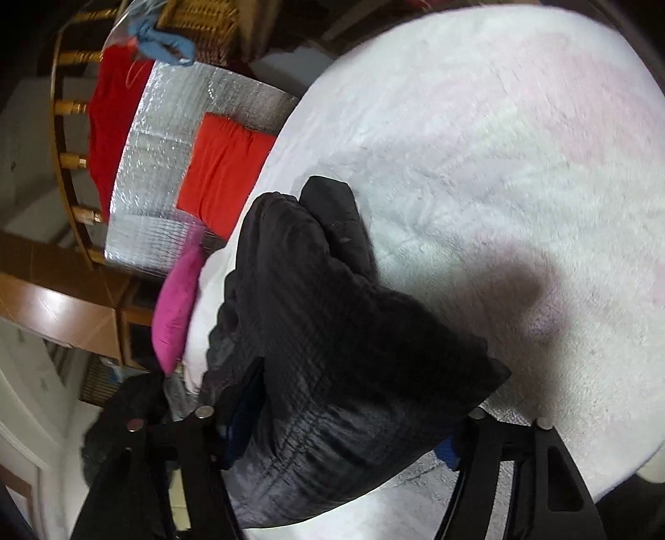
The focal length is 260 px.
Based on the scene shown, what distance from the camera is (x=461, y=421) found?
67mm

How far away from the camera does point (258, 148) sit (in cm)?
66.6

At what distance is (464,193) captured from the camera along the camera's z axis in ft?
0.338

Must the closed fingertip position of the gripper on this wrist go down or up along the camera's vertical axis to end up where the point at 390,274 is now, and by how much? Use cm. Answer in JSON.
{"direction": "up", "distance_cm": 4.6}

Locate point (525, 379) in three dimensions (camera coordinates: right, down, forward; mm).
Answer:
(64, 30, 66)

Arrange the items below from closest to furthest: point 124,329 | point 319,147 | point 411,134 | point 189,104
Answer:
1. point 411,134
2. point 319,147
3. point 189,104
4. point 124,329

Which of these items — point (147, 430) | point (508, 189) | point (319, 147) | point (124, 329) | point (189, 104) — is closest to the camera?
point (147, 430)

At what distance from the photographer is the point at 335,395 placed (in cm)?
8.0

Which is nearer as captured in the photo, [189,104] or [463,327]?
[463,327]

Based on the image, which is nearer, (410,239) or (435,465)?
(435,465)

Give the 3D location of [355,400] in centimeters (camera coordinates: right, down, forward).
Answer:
(0.5, 3.4, 7.6)

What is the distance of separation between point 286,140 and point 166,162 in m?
0.644

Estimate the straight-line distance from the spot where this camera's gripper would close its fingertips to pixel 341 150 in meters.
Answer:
0.203

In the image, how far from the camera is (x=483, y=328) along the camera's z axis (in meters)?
0.085

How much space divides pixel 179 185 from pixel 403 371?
3.544 feet

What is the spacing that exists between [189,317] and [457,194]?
2.649 feet

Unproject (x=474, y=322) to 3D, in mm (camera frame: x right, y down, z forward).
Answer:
(53, 12, 89)

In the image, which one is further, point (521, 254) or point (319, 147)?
point (319, 147)

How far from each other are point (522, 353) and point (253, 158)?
809 millimetres

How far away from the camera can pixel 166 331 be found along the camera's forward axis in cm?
67.1

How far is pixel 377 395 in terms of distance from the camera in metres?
0.074

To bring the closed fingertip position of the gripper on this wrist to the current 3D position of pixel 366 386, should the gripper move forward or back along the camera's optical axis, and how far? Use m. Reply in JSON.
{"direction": "back", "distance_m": 0.053}

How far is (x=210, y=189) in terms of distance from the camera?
2.458ft

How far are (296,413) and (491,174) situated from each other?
0.424 ft

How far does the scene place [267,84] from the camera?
67.4 cm

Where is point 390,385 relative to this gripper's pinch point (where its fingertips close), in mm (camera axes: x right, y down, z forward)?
(15, -8, -56)

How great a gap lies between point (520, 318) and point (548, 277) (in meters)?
0.018
